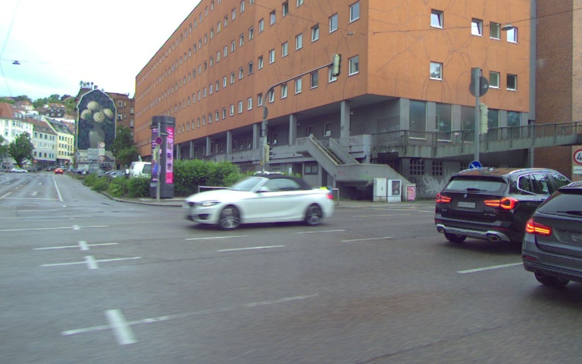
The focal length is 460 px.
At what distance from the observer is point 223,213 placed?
12.4 meters

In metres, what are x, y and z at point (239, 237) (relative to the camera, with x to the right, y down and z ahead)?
(-1.13, 1.13, 9.77)

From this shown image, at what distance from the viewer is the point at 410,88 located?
3588 centimetres

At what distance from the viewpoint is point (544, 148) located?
4619 centimetres

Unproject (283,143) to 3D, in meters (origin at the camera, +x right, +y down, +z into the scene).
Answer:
(-0.83, -3.59, 44.29)

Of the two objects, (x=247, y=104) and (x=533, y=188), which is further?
(x=247, y=104)

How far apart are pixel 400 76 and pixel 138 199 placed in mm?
21690

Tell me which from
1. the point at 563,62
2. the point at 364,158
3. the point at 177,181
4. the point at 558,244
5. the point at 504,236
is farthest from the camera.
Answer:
the point at 563,62

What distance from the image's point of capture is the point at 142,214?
46.8 ft

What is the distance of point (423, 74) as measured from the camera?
3656 centimetres

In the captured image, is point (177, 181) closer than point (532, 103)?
Yes

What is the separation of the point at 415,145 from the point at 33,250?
90.4 feet

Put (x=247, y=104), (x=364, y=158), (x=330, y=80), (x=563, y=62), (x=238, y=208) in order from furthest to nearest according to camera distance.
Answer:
(x=247, y=104)
(x=563, y=62)
(x=330, y=80)
(x=364, y=158)
(x=238, y=208)

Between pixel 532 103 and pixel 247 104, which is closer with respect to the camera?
pixel 532 103

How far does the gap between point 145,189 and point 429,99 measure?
22760 millimetres

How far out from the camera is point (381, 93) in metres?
35.1

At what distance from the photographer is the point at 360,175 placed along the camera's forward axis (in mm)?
30480

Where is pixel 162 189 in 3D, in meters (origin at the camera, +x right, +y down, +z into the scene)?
(-7.67, 0.43, 26.68)

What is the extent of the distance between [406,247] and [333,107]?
110 feet

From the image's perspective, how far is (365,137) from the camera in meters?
34.0

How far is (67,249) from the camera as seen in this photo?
7.80 meters

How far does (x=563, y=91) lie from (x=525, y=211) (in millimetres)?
45456

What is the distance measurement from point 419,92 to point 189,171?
18960 mm
